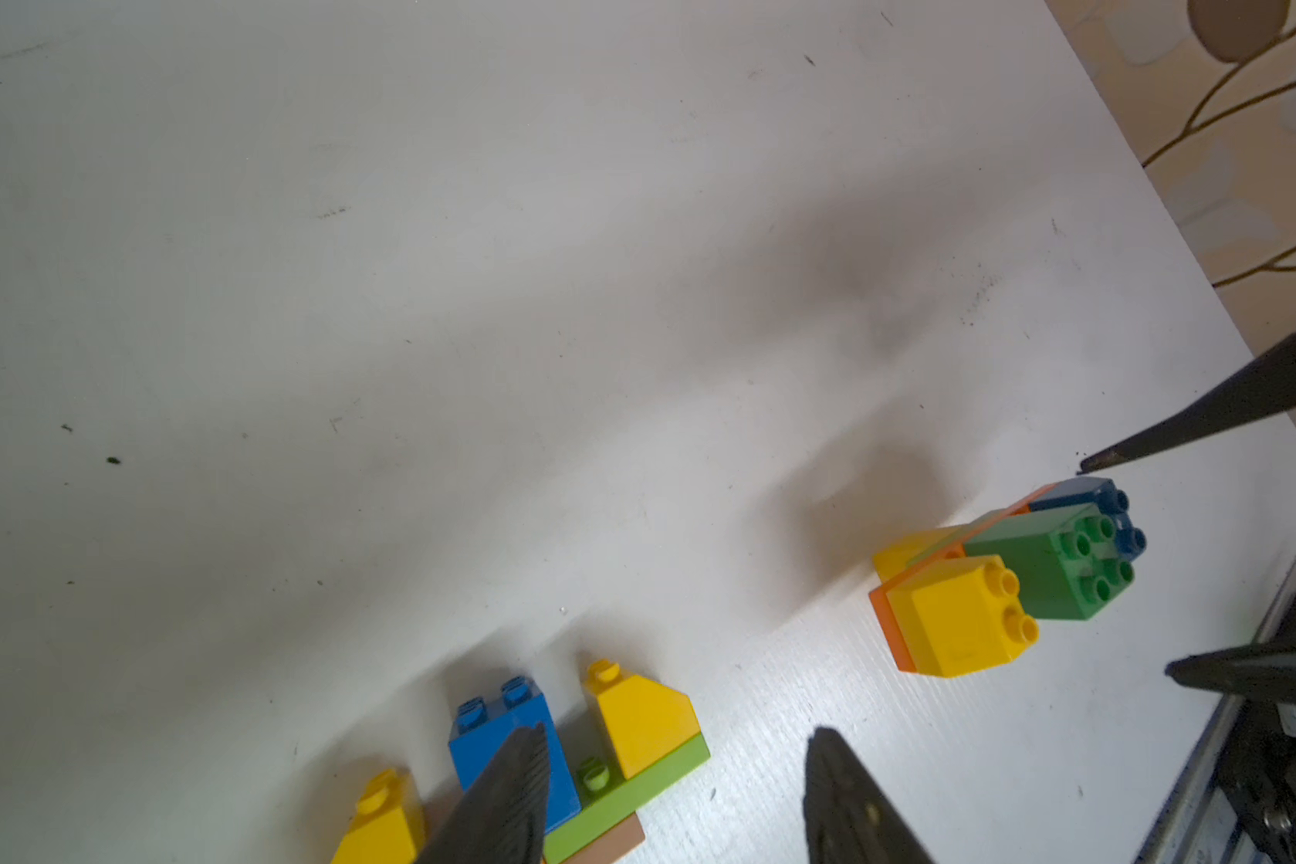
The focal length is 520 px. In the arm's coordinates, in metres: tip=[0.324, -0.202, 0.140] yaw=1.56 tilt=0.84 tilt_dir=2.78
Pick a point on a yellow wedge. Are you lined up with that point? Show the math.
Yellow wedge: at (641, 722)
Where the gripper would land if lowered vertically: (566, 692)
Gap right in the image ≈ 0.022 m
Gap up in the image ≈ -0.008 m
Image right, in the arm's axes = (cos(yaw), sin(yaw)) = (cos(1.56), sin(1.56)) = (0.011, 1.000)
Image up, in the arm's axes = (-sin(yaw), cos(yaw)) = (-1.000, 0.011)
Move = gap right × image right + gap up × image up = 0.022 × (0.011, 1.000) + (-0.008) × (-1.000, 0.011) = (0.008, 0.022) m
New position = tip + move = (0.324, -0.202) + (0.008, 0.022) = (0.332, -0.180) m
Length of the move = √(0.008² + 0.022²) = 0.023 m
Lined up (within 0.02 m)? 0.023 ≥ 0.02, so no
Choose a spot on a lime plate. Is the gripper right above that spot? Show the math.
Lime plate: at (637, 789)
Where the gripper would land if lowered vertically: (566, 692)
Gap right in the image ≈ 0.021 m
Gap up in the image ≈ -0.028 m
Image right, in the arm's axes = (cos(yaw), sin(yaw)) = (cos(1.56), sin(1.56)) = (0.011, 1.000)
Image up, in the arm's axes = (-sin(yaw), cos(yaw)) = (-1.000, 0.011)
Move = gap right × image right + gap up × image up = 0.021 × (0.011, 1.000) + (-0.028) × (-1.000, 0.011) = (0.028, 0.021) m
New position = tip + move = (0.324, -0.202) + (0.028, 0.021) = (0.352, -0.181) m
Length of the move = √(0.028² + 0.021²) = 0.035 m
Lined up (within 0.02 m)? 0.035 ≥ 0.02, so no
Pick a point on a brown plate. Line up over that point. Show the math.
Brown plate: at (597, 853)
Where the gripper would land if lowered vertically: (566, 692)
Gap right in the image ≈ 0.008 m
Gap up in the image ≈ -0.045 m
Image right, in the arm's axes = (cos(yaw), sin(yaw)) = (cos(1.56), sin(1.56)) = (0.011, 1.000)
Image up, in the arm's axes = (-sin(yaw), cos(yaw)) = (-1.000, 0.011)
Move = gap right × image right + gap up × image up = 0.008 × (0.011, 1.000) + (-0.045) × (-1.000, 0.011) = (0.045, 0.008) m
New position = tip + move = (0.324, -0.202) + (0.045, 0.008) = (0.369, -0.194) m
Length of the move = √(0.045² + 0.008²) = 0.046 m
Lined up before the move (within 0.02 m)? 0.046 ≥ 0.02, so no
